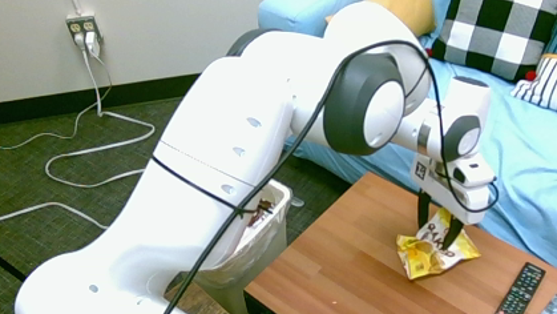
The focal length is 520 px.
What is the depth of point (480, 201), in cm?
95.2
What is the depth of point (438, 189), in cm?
103.6
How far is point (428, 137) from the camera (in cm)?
86.5
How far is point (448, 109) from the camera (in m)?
0.864
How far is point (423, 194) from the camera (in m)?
1.097
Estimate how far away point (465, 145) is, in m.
0.871
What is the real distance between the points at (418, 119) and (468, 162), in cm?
15.2
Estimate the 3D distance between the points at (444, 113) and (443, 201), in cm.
22.4
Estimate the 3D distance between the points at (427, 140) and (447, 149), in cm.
3.7
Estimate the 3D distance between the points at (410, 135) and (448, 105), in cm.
7.9
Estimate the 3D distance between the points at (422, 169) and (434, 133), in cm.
22.2
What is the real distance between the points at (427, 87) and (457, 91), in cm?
26.1
